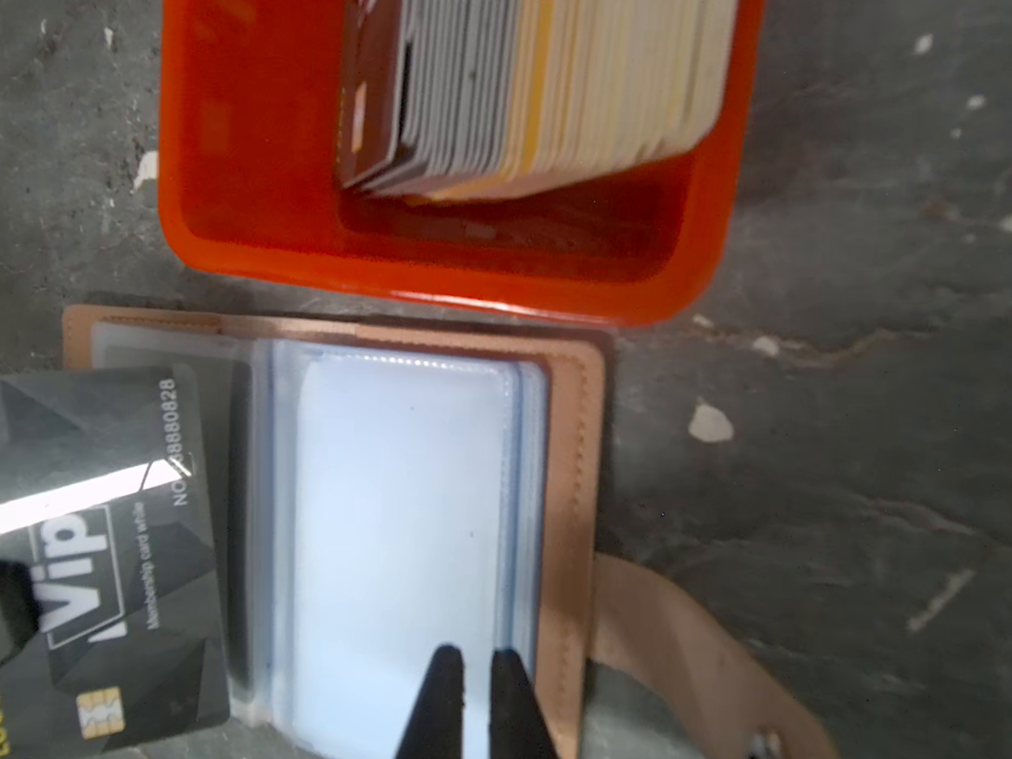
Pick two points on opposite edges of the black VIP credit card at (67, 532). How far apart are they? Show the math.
Physical size: about 8.5 cm
Opposite edges: (35, 374), (112, 748)
Apparent size = sqrt((112 - 35)^2 + (748 - 374)^2) = 382 px
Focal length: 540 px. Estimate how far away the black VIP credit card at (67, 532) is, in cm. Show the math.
Depth = focal length * physical size / apparent size = 540 * 8.5 / 382 = 12.0 cm
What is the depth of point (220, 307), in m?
0.149
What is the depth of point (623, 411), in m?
0.111
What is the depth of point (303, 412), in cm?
12.5
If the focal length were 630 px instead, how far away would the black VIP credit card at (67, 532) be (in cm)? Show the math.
Depth = focal length * physical size / apparent size = 630 * 8.5 / 382 = 14.0 cm
